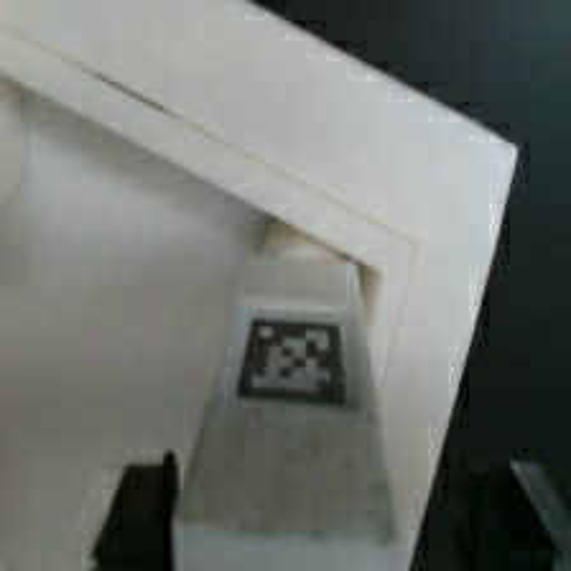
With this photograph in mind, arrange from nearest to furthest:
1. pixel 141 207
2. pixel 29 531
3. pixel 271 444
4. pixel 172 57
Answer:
pixel 271 444 < pixel 172 57 < pixel 141 207 < pixel 29 531

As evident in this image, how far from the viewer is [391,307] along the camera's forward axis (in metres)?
0.113

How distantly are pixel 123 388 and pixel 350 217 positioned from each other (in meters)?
0.096

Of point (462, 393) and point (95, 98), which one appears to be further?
point (462, 393)

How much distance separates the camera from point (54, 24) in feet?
0.341

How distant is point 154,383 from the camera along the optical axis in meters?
0.152

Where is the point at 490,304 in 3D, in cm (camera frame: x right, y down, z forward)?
(7.0, 0.5, 14.0)

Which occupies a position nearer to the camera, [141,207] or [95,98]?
[95,98]

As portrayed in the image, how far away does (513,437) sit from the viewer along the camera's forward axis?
0.149 metres

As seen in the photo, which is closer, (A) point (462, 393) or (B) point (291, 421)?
(B) point (291, 421)

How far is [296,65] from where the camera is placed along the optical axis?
4.02 inches

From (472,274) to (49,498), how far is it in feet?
0.545

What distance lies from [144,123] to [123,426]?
0.256ft

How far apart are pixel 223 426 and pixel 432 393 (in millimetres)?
73

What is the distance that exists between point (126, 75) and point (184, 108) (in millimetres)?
16

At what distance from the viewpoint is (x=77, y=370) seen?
0.153 meters

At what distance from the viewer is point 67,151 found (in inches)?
5.37

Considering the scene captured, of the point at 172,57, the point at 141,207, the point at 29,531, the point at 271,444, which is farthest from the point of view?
the point at 29,531

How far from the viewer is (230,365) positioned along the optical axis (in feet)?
0.253

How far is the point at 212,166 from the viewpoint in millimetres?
109

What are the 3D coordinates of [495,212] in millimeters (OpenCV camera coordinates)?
(54, -10, 107)

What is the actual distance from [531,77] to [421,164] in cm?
4.9

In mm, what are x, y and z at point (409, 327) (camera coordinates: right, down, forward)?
(34, 7, 114)
